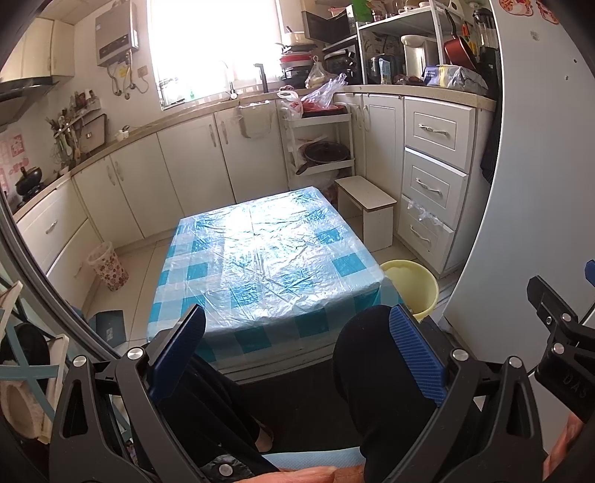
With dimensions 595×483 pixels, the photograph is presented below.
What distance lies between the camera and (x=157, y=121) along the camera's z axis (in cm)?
136.3

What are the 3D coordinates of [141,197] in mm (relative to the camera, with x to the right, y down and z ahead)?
(-1012, -288, 1236)

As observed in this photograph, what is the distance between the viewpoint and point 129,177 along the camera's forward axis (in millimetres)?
1130

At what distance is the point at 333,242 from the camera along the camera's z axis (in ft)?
1.74

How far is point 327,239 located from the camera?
1.779ft

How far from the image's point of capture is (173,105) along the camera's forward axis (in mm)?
1398

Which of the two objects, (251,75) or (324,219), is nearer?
(324,219)

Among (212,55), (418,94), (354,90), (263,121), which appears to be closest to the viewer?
(418,94)

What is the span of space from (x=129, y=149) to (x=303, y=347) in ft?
4.71

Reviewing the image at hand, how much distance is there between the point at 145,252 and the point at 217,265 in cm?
123.5

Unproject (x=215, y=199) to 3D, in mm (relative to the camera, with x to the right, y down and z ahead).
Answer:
(-524, -273, 1408)

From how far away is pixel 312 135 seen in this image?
1320mm

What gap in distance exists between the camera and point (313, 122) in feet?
3.51

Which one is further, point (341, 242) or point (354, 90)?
point (354, 90)

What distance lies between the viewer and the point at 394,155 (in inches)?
35.79

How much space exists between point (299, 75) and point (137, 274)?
1.79 m

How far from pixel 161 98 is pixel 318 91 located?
1.29 meters

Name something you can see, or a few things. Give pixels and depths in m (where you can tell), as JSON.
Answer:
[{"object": "table", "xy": [260, 253], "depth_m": 0.536}, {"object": "yellow bin", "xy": [413, 282], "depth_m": 0.672}, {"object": "flowered basket", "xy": [108, 266], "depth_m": 1.012}, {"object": "fridge", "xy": [539, 167]}]
